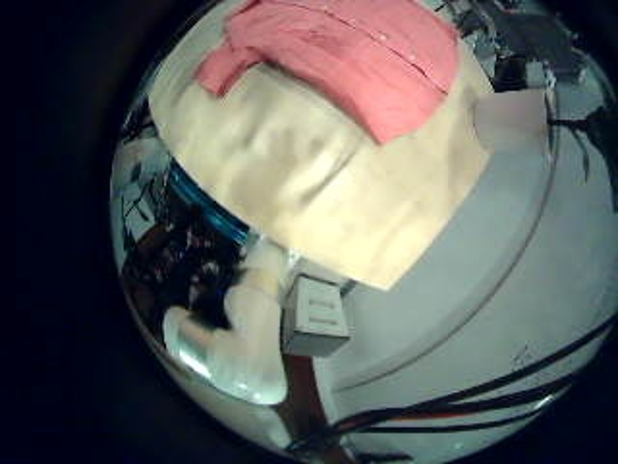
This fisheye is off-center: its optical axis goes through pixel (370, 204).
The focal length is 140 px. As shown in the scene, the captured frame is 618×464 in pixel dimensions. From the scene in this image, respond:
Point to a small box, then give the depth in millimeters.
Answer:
[319, 310], 887 millimeters

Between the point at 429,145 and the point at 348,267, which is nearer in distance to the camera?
the point at 429,145

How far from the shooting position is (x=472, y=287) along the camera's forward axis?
0.56 metres

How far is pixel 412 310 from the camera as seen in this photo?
0.72 meters

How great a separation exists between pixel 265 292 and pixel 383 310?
93.5 centimetres

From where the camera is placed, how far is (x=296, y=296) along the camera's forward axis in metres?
0.91

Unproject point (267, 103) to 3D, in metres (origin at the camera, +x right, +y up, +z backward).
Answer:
(-0.180, 0.175, -0.183)

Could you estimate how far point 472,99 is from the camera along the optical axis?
30.0cm

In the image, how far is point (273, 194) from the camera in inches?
9.33

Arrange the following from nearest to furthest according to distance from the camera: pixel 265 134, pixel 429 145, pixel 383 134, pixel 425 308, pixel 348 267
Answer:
1. pixel 265 134
2. pixel 383 134
3. pixel 429 145
4. pixel 348 267
5. pixel 425 308

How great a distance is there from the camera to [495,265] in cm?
52.6

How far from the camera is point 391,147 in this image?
280 mm

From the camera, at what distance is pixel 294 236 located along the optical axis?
10.82 inches

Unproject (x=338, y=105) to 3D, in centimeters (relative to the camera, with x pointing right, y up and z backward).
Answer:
(-5.6, 17.2, -21.9)

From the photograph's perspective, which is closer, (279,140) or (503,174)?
(279,140)

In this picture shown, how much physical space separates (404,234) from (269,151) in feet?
1.14

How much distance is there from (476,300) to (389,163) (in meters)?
0.75

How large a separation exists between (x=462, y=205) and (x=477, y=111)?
0.66 meters
